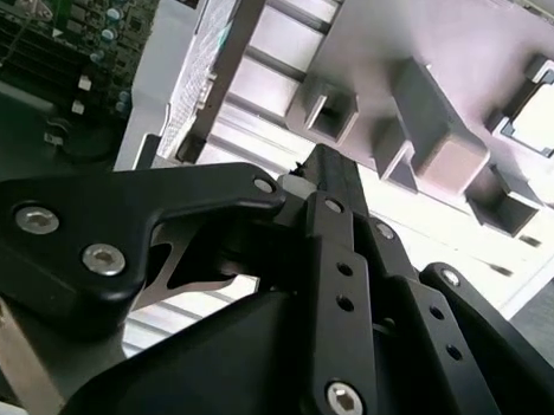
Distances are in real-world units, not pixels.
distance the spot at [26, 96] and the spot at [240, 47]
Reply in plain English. The vector from the spot at [26, 96] to the spot at [240, 47] has a length of 0.168 m.
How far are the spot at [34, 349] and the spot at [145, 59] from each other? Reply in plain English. The spot at [34, 349] and the spot at [145, 59] sit about 0.142 m from each other.
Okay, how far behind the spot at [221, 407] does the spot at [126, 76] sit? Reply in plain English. Relative to the camera, the spot at [126, 76] is deeper than the spot at [221, 407] by 0.283 m.
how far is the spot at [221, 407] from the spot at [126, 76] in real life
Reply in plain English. The distance separating the spot at [126, 76] and the spot at [221, 407] is roughly 0.325 m.
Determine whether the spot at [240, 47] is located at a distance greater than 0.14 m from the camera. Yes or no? yes
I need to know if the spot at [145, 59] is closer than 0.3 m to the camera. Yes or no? yes
